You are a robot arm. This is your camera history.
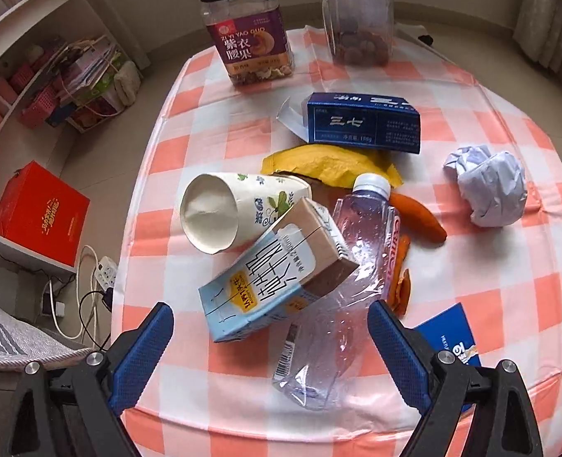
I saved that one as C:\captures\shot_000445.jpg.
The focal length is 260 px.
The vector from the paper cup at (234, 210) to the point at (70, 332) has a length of 0.81 m.
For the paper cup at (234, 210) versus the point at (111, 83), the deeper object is the point at (111, 83).
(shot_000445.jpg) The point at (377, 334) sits 0.10 m from the camera.
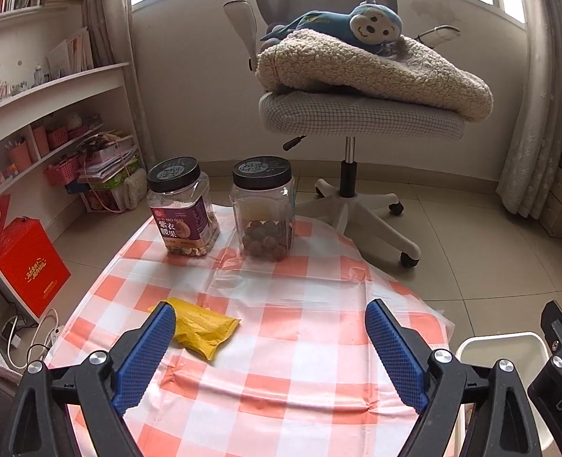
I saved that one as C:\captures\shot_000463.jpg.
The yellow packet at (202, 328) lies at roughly 0.32 m from the camera.
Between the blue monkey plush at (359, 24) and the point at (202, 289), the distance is 0.59 m.
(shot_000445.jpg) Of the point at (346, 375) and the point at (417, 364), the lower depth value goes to the point at (417, 364).
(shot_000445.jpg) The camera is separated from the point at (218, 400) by 0.19 m.
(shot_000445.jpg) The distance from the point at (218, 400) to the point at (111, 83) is 1.17 m.
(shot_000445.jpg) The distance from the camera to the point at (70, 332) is 0.54 m.
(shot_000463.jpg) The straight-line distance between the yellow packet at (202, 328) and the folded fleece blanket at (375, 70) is 0.52 m.
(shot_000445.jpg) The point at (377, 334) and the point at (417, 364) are 0.03 m apart.
